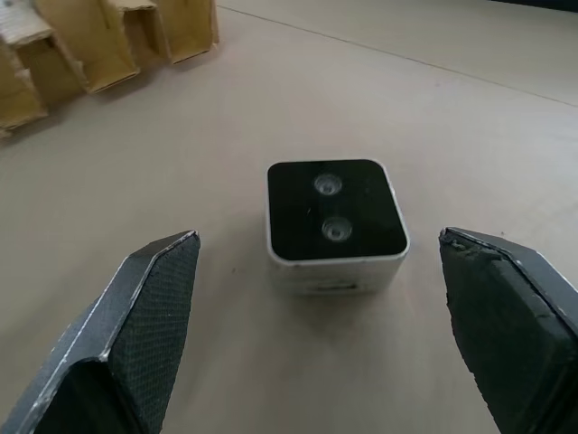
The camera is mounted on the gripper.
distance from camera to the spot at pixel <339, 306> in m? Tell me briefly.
It's 0.108m away.

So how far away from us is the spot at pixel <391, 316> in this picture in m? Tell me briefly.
It's about 0.105m away.

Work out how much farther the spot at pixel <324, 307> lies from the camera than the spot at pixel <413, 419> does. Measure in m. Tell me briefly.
Depth difference is 0.022m.

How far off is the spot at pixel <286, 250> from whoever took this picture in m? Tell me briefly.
About 0.095m.

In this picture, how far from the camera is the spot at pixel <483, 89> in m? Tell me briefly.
Its depth is about 0.177m.

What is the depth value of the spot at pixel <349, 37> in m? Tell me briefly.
Depth: 0.212m.

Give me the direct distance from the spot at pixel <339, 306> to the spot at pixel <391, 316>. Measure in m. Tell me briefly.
Approximately 0.015m.

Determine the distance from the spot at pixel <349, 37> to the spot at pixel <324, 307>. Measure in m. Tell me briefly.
My estimate is 0.172m.

